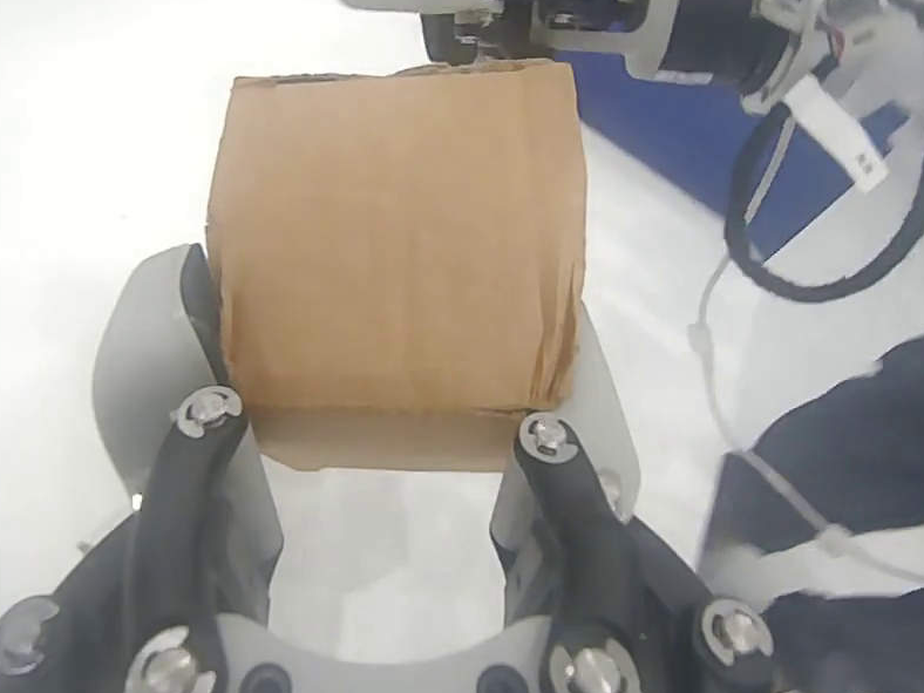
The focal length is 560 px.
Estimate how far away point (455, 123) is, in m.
0.123
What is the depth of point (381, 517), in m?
0.237
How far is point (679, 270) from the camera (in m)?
0.433
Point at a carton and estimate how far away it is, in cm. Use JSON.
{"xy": [394, 225], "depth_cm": 11.6}
